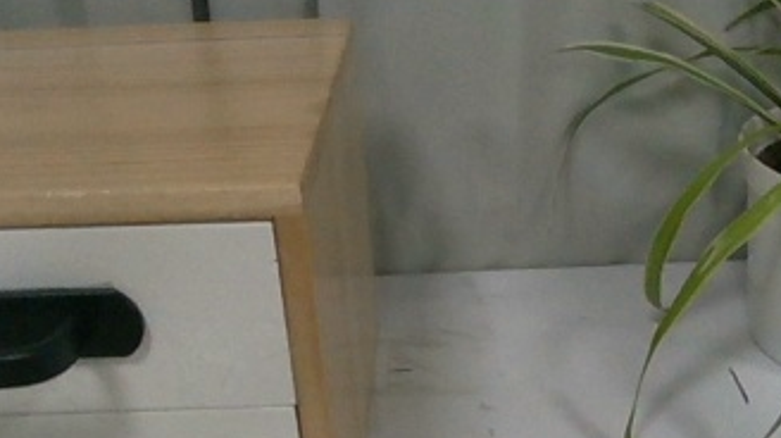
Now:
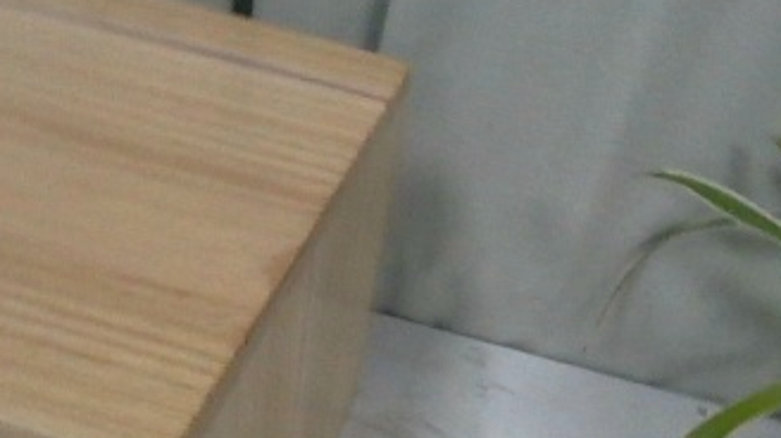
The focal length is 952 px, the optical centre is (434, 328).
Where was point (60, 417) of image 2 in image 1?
[216, 181]
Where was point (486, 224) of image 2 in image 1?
[440, 157]
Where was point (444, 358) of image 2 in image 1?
[440, 289]
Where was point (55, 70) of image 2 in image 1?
[93, 67]
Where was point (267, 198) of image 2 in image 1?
[288, 85]
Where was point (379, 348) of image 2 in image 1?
[383, 295]
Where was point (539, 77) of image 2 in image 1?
[446, 15]
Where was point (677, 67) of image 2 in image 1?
out of view
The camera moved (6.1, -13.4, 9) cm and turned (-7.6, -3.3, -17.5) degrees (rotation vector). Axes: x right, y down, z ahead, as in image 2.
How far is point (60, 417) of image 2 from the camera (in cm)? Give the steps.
Match in image 1: (216, 181)
Lens distortion: small
Corrected for the turn = (216, 181) rotated by (7.6, 3.3, 17.5) degrees = (341, 0)
Shift in y = 0 - 417 = -417 px
Pixels from centre = 0 - 328 = -328 px
Depth = (focal length × move down - pixels from centre × move ahead) / shift = (952 × (-13.4) - (-328) × 9) / (-417) = (-12756.8 - (-2952)) / (-417) = -9804.8 / (-417) = 23.5 cm
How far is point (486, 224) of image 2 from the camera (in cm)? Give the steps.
Match in image 1: (440, 157)
Lens distortion: small
Corrected for the turn = (440, 157) rotated by (7.6, 3.3, 17.5) degrees = (568, 42)
Shift in y = 42 - 224 = -182 px
Pixels from centre = 42 - 328 = -286 px
Depth = (focal length × move down - pixels from centre × move ahead) / shift = (952 × (-13.4) - (-286) × 9) / (-182) = (-12756.8 - (-2574)) / (-182) = -10182.8 / (-182) = 55.9 cm
